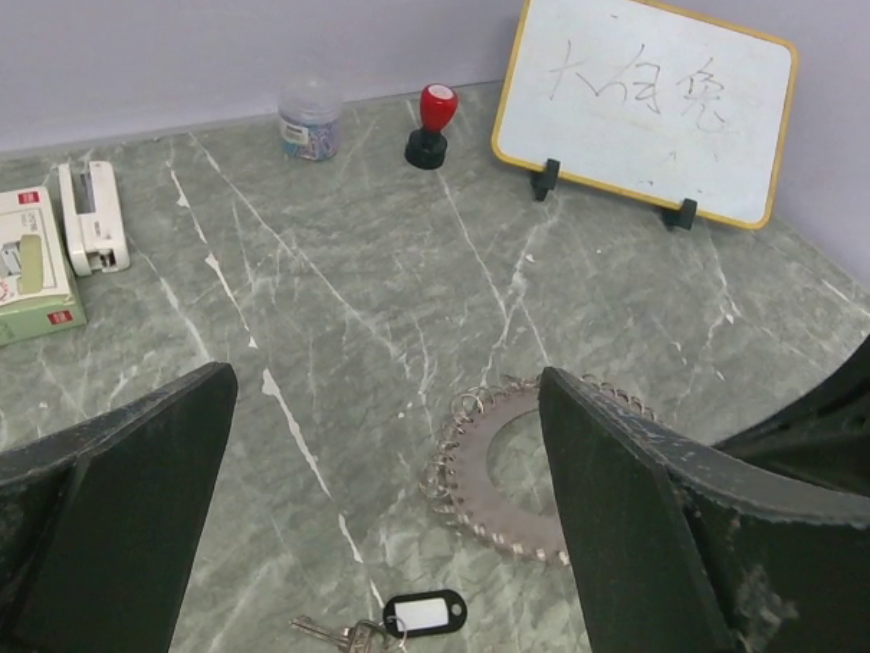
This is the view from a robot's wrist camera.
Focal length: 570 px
Which item is farther from the fingertips of the robot's gripper, the clip jar or the box near (15, 268)?
=> The clip jar
Which way — left or right — should the gripper slide to line up with the stapler?
=> Left
Image question: is the clip jar up or down from the stapler?
=> Up
Depth check: is the box near (15, 268) closer to or farther from the camera than the red-topped stamp is? Answer closer or farther.
=> Closer
Reply with right or left: which side of the red-topped stamp is the stapler on in the image?
=> Left
